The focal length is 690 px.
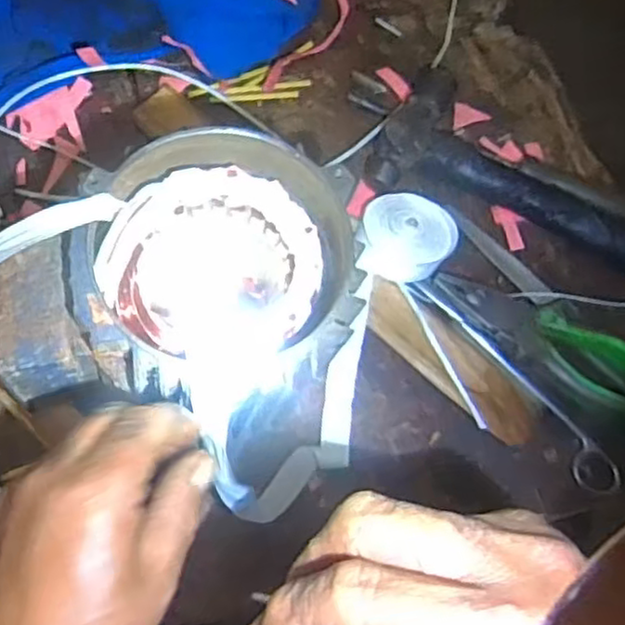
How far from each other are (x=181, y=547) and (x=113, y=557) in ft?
0.120

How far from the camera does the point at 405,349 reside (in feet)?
1.721

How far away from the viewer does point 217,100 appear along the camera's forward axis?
0.572 metres

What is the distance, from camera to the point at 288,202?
400 millimetres

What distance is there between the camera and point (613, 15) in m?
1.698

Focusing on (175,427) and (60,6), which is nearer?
(175,427)

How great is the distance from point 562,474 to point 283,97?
0.361 meters

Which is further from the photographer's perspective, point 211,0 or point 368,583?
point 211,0

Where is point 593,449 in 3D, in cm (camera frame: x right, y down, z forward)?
(18.9, 9.8, 52.5)

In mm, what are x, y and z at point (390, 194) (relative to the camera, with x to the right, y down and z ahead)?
(54, -88, 549)

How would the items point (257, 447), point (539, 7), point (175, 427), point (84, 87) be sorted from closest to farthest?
point (175, 427), point (257, 447), point (84, 87), point (539, 7)

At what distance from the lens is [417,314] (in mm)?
527

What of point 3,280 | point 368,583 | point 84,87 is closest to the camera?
point 368,583

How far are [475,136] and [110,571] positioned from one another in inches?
19.08

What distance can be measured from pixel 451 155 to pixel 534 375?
0.586 ft

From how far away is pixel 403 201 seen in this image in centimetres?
54.5

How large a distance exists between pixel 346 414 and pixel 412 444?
1.98 inches

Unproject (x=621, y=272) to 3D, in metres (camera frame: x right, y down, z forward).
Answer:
(0.227, -0.028, 0.585)

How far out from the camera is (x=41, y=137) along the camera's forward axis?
53.1 centimetres

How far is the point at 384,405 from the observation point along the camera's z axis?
0.514m

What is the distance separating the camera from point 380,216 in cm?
53.4

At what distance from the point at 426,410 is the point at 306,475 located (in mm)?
104

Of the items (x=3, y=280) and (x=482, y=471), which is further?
(x=482, y=471)
